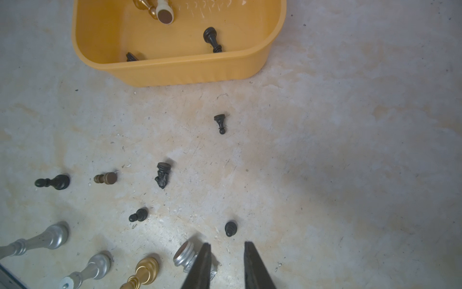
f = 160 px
> Which side of centre, left or right, is the only one the small black pawn at (60, 183) is present in?
left
> If this photo were flipped left-to-right, would the tiny black pawn at (219, 117) be to the right or left of the small black pawn at (60, 183)?
left
